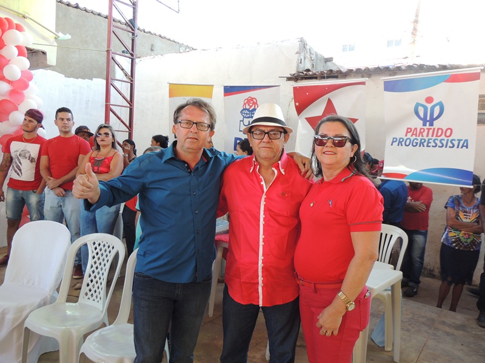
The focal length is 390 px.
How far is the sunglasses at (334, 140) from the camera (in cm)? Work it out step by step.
Opposite edges: (313, 138), (350, 140)
Physical size: about 16.6 cm
Size in the image = sqrt((350 - 313)^2 + (140 - 138)^2) = 37 px
Distance from the camera = focal length * physical size / size in the image = 390 * 16.6 / 37 = 175.0 cm
